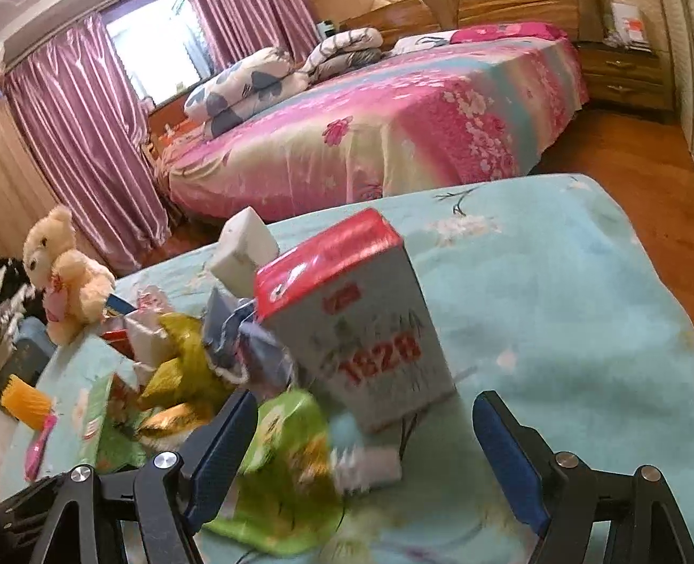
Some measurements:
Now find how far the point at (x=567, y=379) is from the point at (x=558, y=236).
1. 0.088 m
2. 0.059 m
1

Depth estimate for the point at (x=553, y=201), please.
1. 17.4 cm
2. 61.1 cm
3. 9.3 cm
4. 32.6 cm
1

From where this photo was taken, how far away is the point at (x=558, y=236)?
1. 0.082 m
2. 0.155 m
2

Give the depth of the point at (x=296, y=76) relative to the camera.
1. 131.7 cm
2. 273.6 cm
1

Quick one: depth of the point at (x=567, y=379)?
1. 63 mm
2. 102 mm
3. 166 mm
2

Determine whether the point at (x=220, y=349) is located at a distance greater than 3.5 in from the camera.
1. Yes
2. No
1

